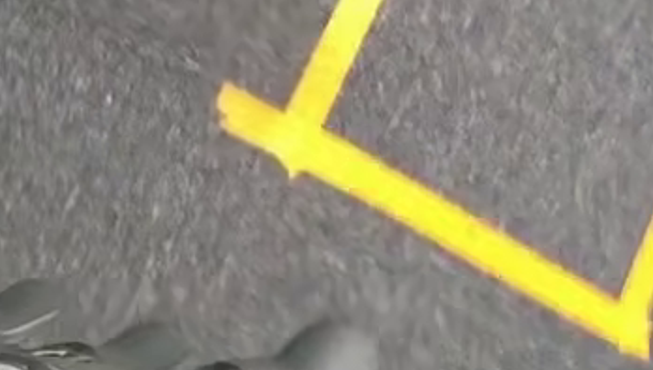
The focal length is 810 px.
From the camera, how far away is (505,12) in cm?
70.5

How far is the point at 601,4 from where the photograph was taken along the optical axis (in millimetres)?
752

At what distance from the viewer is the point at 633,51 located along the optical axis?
775 millimetres

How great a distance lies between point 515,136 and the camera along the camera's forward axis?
2.347ft

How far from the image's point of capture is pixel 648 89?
30.96 inches

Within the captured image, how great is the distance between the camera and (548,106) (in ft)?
2.390
